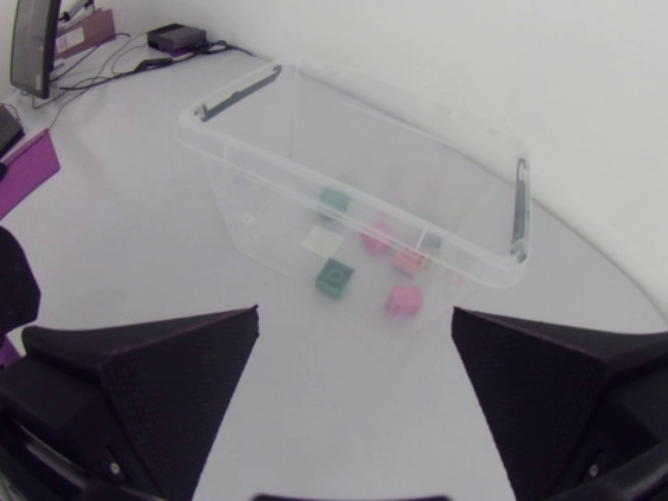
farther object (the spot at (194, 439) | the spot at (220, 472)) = The spot at (220, 472)
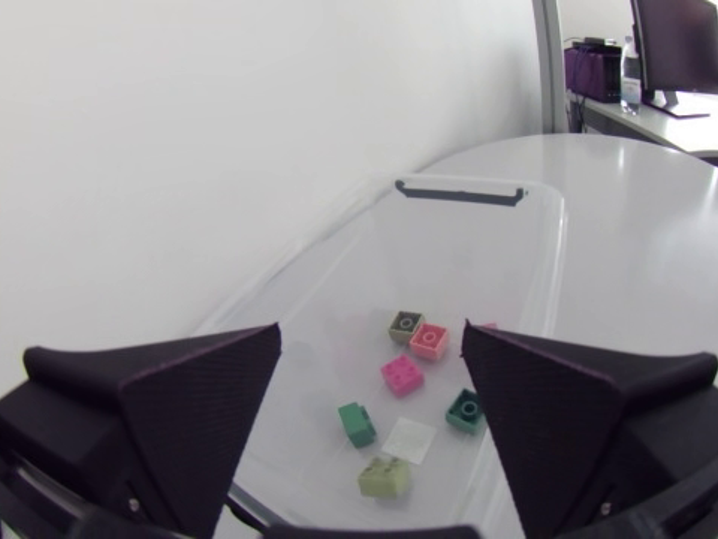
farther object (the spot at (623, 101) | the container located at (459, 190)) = The spot at (623, 101)
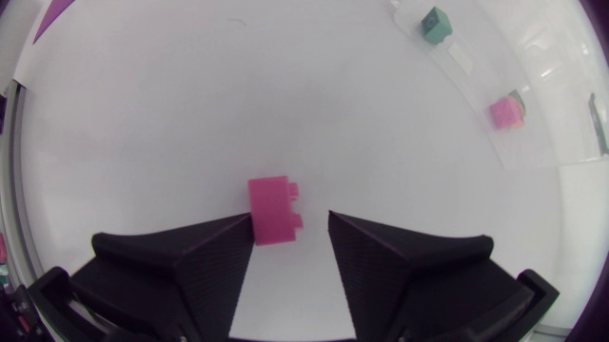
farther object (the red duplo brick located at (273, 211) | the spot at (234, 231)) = The red duplo brick located at (273, 211)
